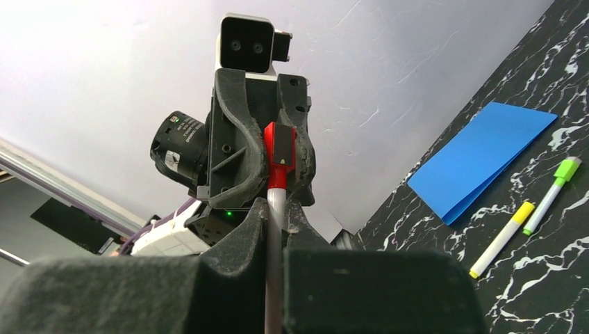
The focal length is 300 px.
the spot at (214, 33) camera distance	627 millimetres.
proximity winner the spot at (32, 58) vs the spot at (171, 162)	The spot at (171, 162).
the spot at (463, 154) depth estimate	549 millimetres.
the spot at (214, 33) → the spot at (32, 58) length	386 millimetres.
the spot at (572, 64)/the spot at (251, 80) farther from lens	The spot at (572, 64).
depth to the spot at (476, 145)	539 millimetres.
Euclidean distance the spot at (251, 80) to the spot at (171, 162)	119 millimetres.
